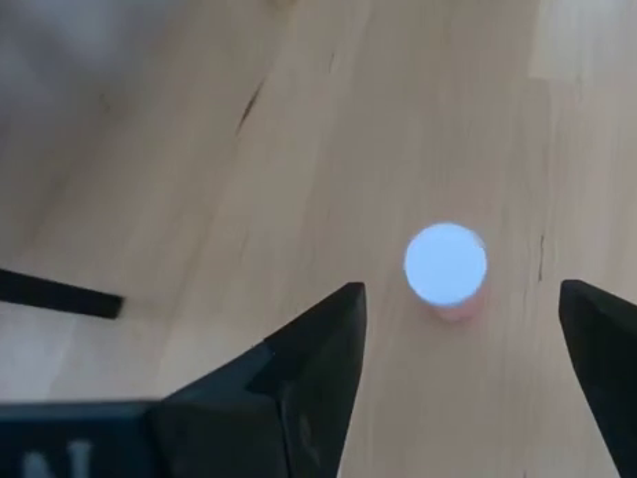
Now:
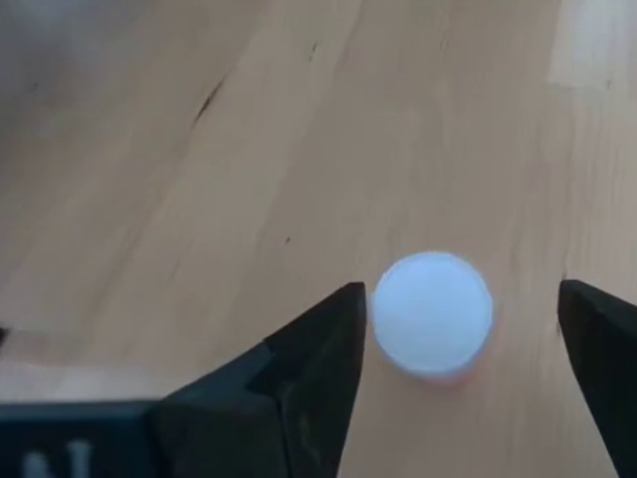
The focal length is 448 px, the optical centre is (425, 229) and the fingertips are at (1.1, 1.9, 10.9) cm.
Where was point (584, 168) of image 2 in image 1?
[557, 155]
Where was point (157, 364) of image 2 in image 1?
[238, 321]
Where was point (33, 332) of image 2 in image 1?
[142, 299]
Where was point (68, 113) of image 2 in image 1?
[132, 121]
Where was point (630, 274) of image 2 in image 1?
[591, 246]
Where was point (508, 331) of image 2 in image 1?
[499, 285]
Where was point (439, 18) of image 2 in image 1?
[437, 23]
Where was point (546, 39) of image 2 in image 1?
[527, 39]
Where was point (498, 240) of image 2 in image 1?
[491, 214]
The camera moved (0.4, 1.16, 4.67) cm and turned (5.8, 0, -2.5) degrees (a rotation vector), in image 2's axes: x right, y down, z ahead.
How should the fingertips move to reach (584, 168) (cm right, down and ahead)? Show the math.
Match in image 1: (557, 155)
Lens distortion: small
With the camera's turn undone = (557, 155) rotated by (-5.8, 0, 2.5) degrees = (558, 207)
Disparity in y = 207 − 168 = 39 px
Pixels from centre = 207 − 229 = -22 px
Depth = (focal length × move down − pixels from centre × move ahead) / disparity = (448 × 1.16 − (-22) × 4.67) / 39 = (519.68 − (-102.74)) / 39 = 622.42 / 39 = 16.0 cm
Right of the camera = (x − centre x) × depth / focal length = (584 − 425) × 16.0 / 448 = 5.7 cm
Down from the camera = (y − centre y) × depth / focal length = (168 − 229) × 16.0 / 448 = -2.2 cm
Offset = (right, down, depth) − fingertips = (5.7, -2.2, 16.0) − (1.1, 1.9, 10.9) = (4.6, -4.1, 5.1) cm
Between the fingers? no
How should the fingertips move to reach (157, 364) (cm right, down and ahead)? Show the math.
Match in image 1: (238, 321)
Lens distortion: small
With the camera's turn undone = (238, 321) rotated by (-5.8, 0, 2.5) degrees = (228, 361)
Disparity in x = 228 − 157 = 71 px
Pixels from centre = 228 − 425 = -197 px
Depth = (focal length × move right − pixels from centre × move ahead) / disparity = (448 × 0.4 − (-197) × 4.67) / 71 = (179.2 − (-919.99)) / 71 = 1099.19 / 71 = 15.5 cm
Right of the camera = (x − centre x) × depth / focal length = (157 − 425) × 15.5 / 448 = -9.3 cm
Down from the camera = (y − centre y) × depth / focal length = (364 − 229) × 15.5 / 448 = 4.7 cm
Offset = (right, down, depth) − fingertips = (-9.3, 4.7, 15.5) − (1.1, 1.9, 10.9) = (-10.4, 2.8, 4.6) cm
Between the fingers? no
